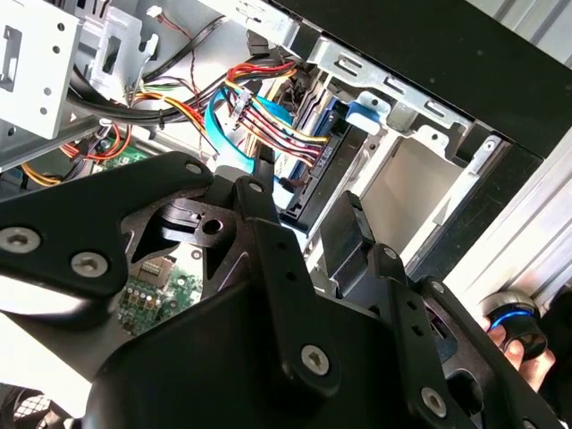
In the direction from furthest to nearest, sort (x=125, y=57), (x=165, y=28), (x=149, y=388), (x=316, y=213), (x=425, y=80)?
(x=165, y=28), (x=125, y=57), (x=316, y=213), (x=425, y=80), (x=149, y=388)

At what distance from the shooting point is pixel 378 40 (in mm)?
150

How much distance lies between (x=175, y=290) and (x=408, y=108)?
1.078 feet

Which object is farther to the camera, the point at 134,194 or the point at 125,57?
the point at 125,57

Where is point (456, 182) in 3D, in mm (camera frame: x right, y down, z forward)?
(90, -16, 184)

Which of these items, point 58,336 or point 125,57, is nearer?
point 58,336

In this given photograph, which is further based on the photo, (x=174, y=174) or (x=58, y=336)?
(x=174, y=174)

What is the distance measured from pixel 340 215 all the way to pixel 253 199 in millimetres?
55

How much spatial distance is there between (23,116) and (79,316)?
162 mm

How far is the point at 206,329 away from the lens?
68 mm

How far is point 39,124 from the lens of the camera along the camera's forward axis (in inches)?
6.98

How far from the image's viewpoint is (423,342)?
0.271 feet

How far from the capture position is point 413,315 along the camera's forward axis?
0.297ft

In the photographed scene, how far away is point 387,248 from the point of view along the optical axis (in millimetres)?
127

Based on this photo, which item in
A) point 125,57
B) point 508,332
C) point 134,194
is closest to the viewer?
point 134,194

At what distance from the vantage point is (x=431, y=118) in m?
0.169

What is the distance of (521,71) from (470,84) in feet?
0.073

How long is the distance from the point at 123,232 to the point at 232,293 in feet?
0.092

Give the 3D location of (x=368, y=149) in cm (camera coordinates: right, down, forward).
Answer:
(8.3, -6.2, 34.9)

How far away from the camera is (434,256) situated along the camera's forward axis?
195mm

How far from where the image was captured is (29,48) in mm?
163

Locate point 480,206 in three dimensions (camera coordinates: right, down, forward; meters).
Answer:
(0.101, -0.003, 0.182)

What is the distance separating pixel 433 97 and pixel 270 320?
0.463ft
